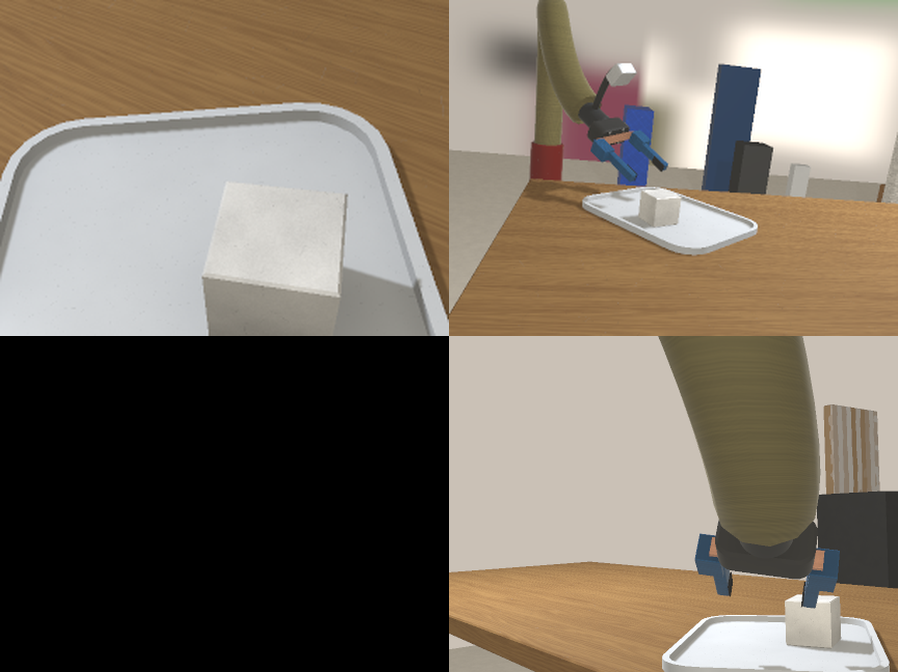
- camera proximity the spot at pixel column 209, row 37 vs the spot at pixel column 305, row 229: the spot at pixel column 305, row 229
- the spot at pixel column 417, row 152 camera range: 0.323 m
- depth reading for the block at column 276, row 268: 0.209 m
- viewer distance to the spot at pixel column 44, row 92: 0.379 m
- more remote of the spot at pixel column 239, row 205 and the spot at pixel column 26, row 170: the spot at pixel column 26, row 170
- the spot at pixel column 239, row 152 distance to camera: 0.325 m
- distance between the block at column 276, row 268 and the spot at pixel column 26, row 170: 0.179 m
